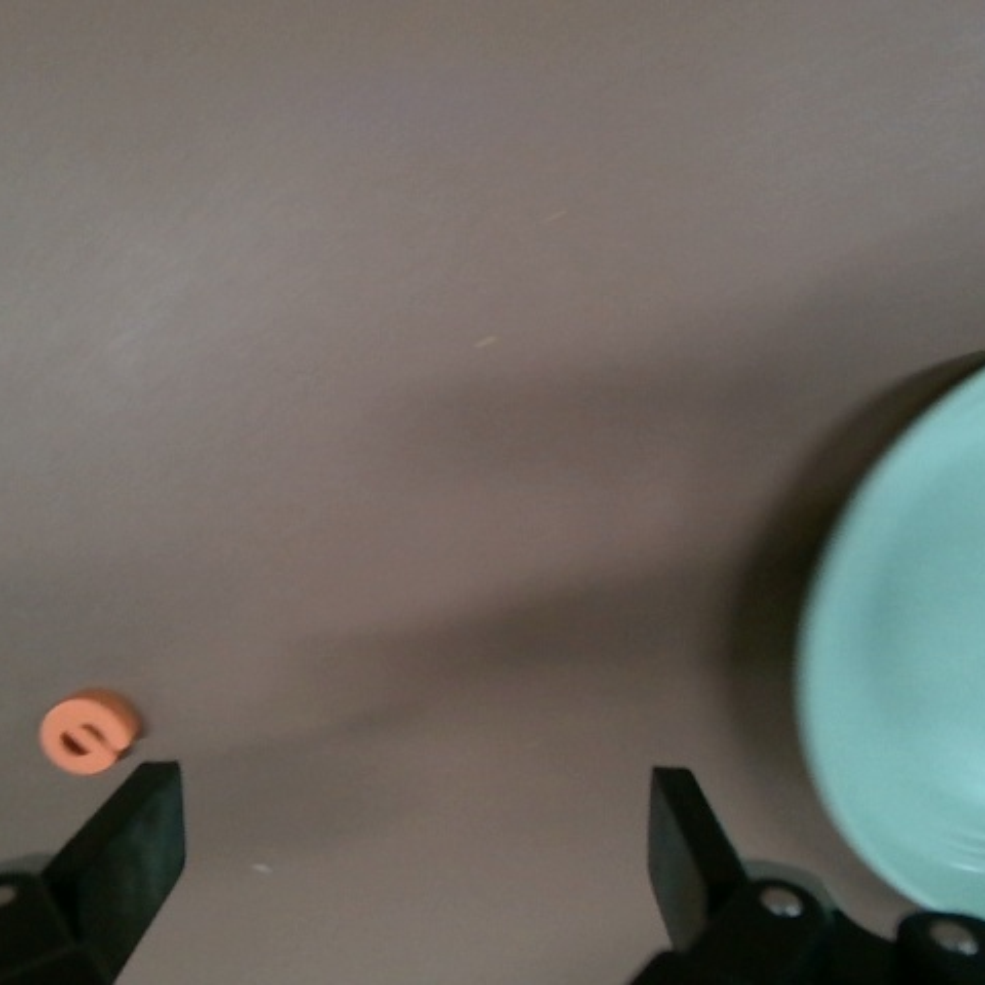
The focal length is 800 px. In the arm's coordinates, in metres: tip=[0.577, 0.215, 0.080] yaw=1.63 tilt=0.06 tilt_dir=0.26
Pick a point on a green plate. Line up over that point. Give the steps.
Green plate: pixel (922, 700)
Going straight down, the gripper lands at: (434, 637)
Offset right in the image ≈ 0.156 m
Offset up in the image ≈ -0.023 m
Image right, in the arm's axes = (cos(yaw), sin(yaw)) = (cos(1.63), sin(1.63)) = (-0.059, 0.998)
Image up, in the arm's axes = (-sin(yaw), cos(yaw)) = (-0.998, -0.059)
Move = offset right * image right + offset up * image up = 0.156 * (-0.059, 0.998) + (-0.023) * (-0.998, -0.059) = (0.014, 0.157) m
Goal = tip + move = (0.577, 0.215) + (0.014, 0.157) = (0.591, 0.372) m
Length of the move = sqrt(0.014^2 + 0.157^2) = 0.158 m
Lined up to begin with (within 0.02 m)? 0.158 >= 0.02, so no
